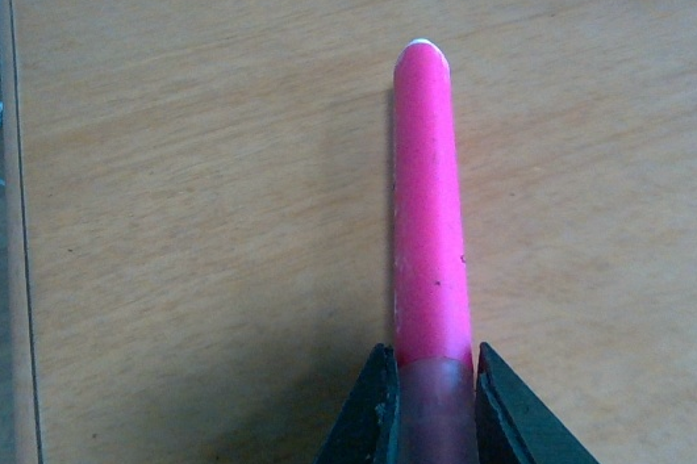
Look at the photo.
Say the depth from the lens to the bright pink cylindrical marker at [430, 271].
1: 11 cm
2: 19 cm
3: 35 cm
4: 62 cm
1
